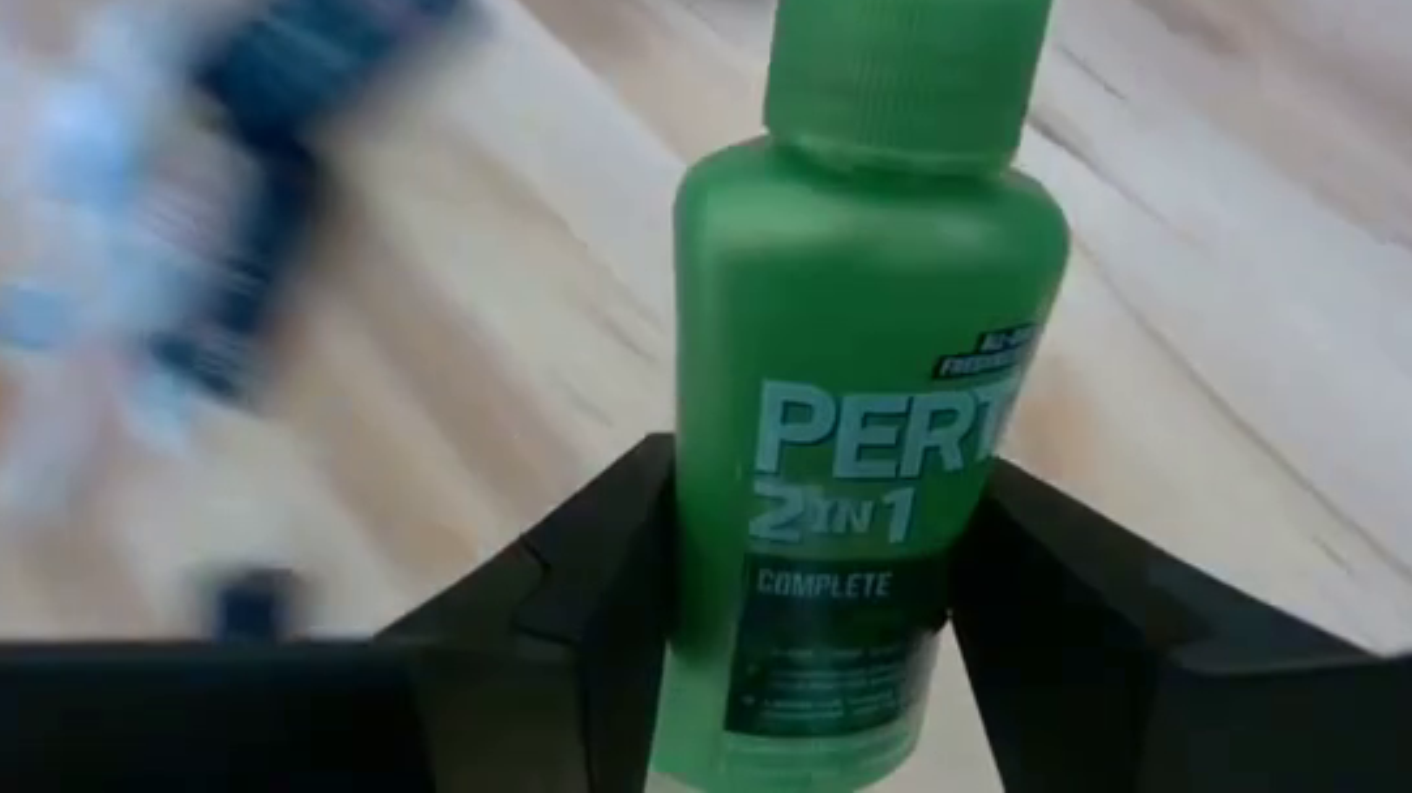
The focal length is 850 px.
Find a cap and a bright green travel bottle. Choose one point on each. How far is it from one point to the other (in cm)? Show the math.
Cap: at (912, 22), depth ≈ 6.6 cm
Bright green travel bottle: at (870, 246), depth ≈ 6.9 cm
Gap across the image ≈ 1.8 cm
Depth gap = 6.9 − 6.6 = 0.3 cm
Straight-line distance = √(gap across the image² + depth gap²) = √(1.8² + 0.3²) = 1.8 cm
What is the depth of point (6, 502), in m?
0.358
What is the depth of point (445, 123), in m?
0.312
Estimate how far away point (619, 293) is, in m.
0.282
